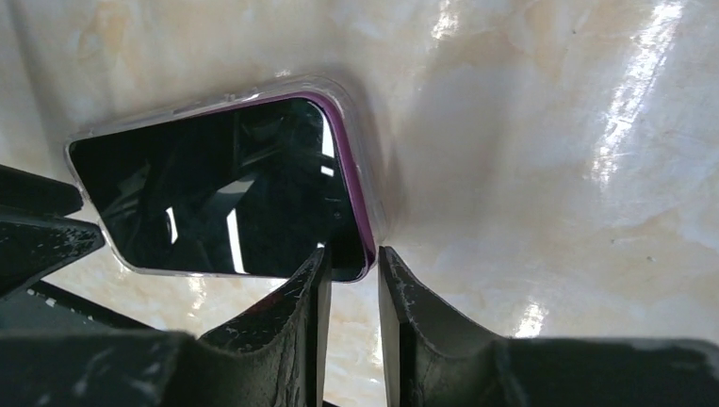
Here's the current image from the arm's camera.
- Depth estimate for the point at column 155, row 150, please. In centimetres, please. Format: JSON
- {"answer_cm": 16.8}
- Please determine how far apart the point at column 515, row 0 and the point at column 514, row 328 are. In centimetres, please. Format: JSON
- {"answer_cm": 11.9}
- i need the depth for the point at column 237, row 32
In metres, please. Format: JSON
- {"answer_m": 0.144}
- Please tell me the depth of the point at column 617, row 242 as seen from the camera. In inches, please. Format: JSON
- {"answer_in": 5.2}
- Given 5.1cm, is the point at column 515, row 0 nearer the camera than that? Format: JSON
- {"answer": false}
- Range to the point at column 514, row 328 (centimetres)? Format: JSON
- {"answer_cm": 16.1}
